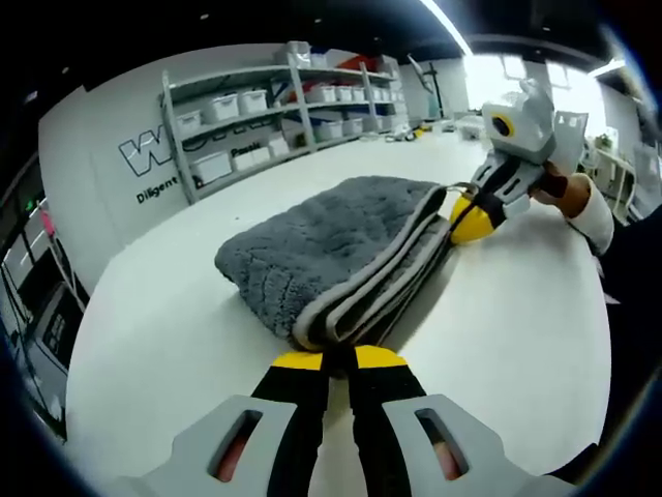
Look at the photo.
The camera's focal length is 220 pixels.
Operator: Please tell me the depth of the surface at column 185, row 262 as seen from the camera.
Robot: From where the picture was taken, the surface at column 185, row 262 is about 31.3 centimeters away.
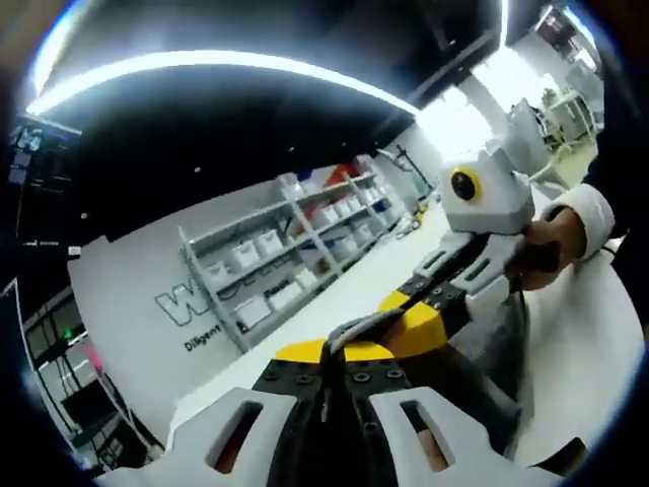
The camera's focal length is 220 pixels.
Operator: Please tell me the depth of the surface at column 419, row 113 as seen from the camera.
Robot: From where the picture was taken, the surface at column 419, row 113 is about 467.1 centimeters away.
